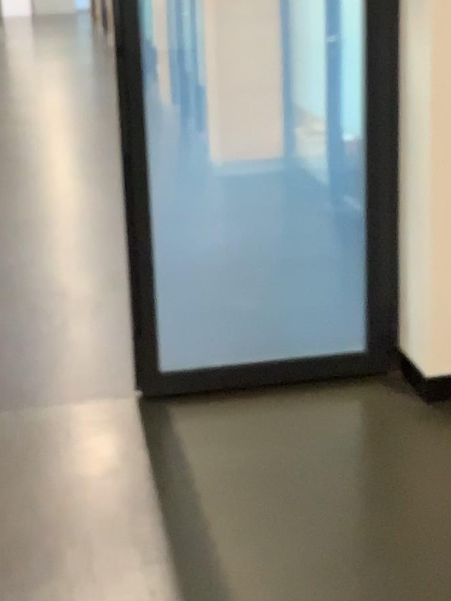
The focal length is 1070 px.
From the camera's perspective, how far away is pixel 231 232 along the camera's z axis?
3710mm

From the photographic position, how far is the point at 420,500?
3.11 m

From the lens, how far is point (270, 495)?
3.17 meters

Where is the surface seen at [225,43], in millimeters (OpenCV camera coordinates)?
(2, -857, 3520)

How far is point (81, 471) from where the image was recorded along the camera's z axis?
3355mm

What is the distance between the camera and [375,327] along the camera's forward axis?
3.94 m

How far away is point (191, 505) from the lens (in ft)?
10.3

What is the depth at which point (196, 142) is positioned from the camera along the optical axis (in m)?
3.61

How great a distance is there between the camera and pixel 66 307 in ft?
15.5

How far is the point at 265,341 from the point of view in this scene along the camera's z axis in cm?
388

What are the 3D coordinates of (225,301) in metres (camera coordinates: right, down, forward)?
(0.00, 0.00, 3.79)

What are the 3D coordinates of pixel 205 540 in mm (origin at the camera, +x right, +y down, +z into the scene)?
(-51, 641, 2960)

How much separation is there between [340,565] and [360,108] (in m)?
1.59
